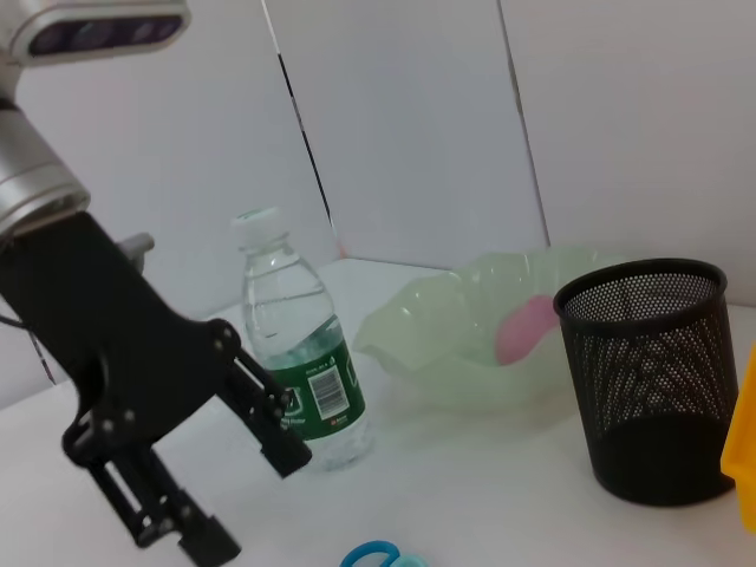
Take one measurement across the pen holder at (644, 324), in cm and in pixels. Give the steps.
Real size ≈ 12.7 cm
Edges: (637, 262), (663, 504)
Size in the image = √((663 - 637)² + (504 - 262)²) = 243 px
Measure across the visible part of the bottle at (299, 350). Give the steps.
Real size ≈ 17.8 cm
Edges: (253, 210), (339, 468)
Size in the image = √((339 - 253)² + (468 - 210)²) = 272 px
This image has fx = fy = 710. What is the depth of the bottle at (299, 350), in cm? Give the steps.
Depth = focal length × real size / size in the image = 710 × 17.8 / 272 = 46.5 cm
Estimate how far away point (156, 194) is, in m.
0.870
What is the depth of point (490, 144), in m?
0.686
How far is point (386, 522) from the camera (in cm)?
40.9
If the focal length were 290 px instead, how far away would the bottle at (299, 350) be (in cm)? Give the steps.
Depth = focal length × real size / size in the image = 290 × 17.8 / 272 = 19.0 cm
